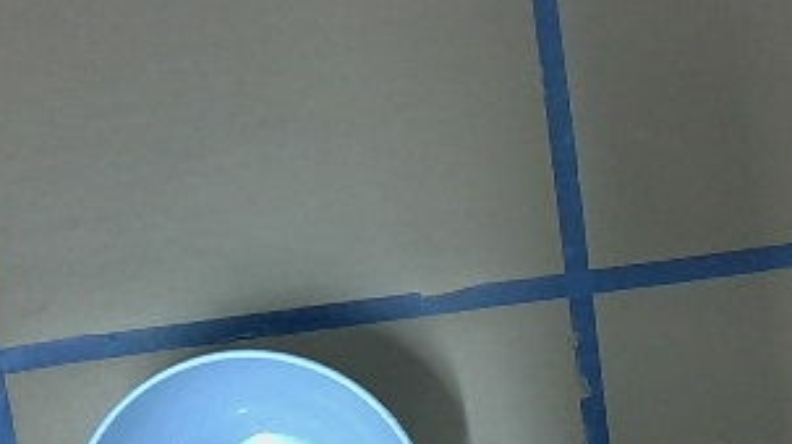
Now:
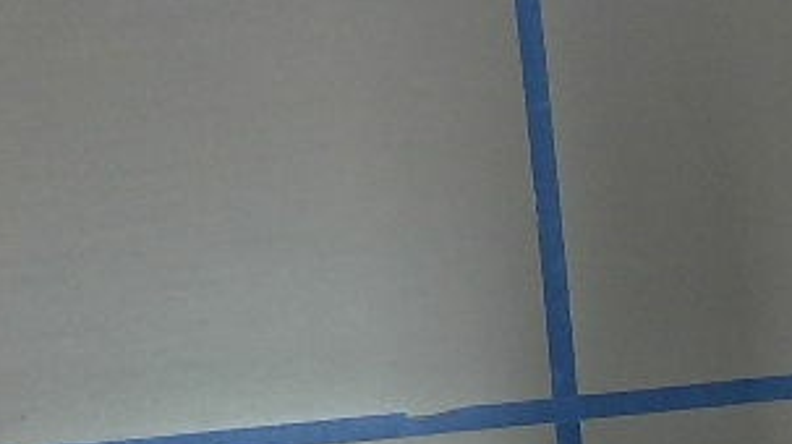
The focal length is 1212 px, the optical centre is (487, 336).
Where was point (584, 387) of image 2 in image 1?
[595, 261]
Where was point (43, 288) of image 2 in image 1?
[54, 180]
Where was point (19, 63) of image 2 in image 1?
out of view
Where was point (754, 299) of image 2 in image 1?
[763, 167]
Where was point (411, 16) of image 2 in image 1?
out of view
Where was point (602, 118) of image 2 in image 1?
out of view
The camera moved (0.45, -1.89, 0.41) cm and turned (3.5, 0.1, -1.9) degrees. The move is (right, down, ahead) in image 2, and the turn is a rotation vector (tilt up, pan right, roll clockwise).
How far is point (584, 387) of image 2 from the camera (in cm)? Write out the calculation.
Match in image 1: (595, 261)
Lens distortion: small
Corrected for the turn = (595, 261) rotated by (-3.5, -0.1, 1.9) degrees = (594, 339)
Shift in y = 339 - 387 = -48 px
Pixels from centre = 339 - 336 = 3 px
Depth = (focal length × move down - pixels from centre × move ahead) / shift = (1212 × (-1.89) - 3 × 0.41) / (-48) = (-2290.68 - 1.23) / (-48) = -2291.91 / (-48) = 47.7 cm
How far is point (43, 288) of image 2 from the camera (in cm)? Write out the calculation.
Match in image 1: (54, 180)
Lens distortion: small
Corrected for the turn = (54, 180) rotated by (-3.5, -0.1, 1.9) degrees = (59, 240)
Shift in y = 240 - 288 = -48 px
Pixels from centre = 240 - 336 = -96 px
Depth = (focal length × move down - pixels from centre × move ahead) / shift = (1212 × (-1.89) - (-96) × 0.41) / (-48) = (-2290.68 - (-39.36)) / (-48) = -2251.32 / (-48) = 46.9 cm
